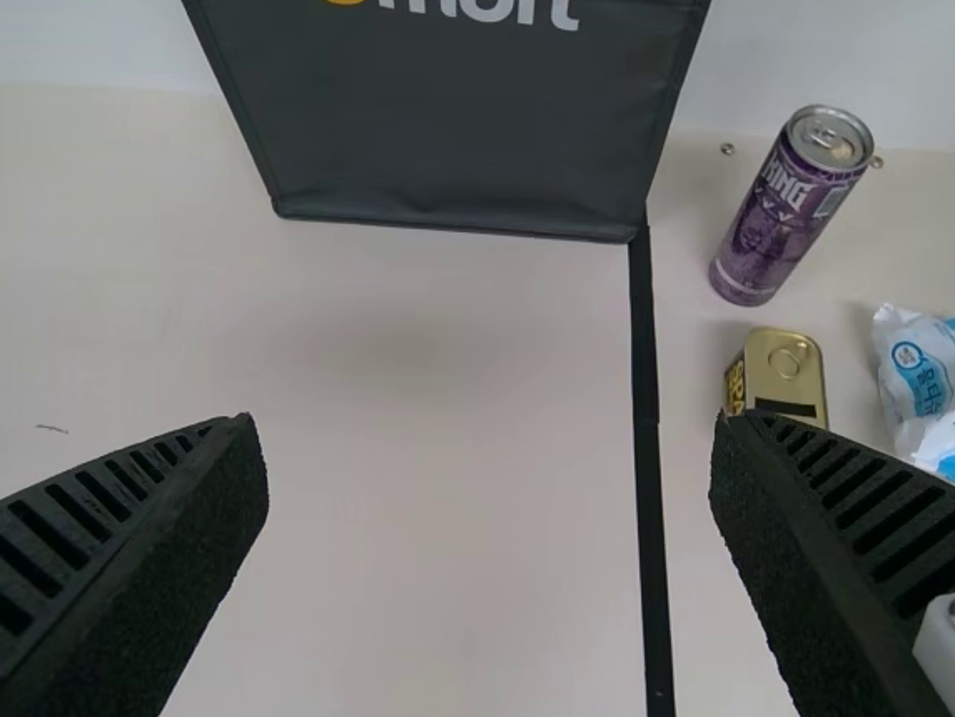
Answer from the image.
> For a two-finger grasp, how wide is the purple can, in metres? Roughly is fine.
0.05 meters.
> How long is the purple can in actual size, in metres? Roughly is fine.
0.16 meters.
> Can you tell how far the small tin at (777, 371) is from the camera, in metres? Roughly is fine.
0.45 meters.
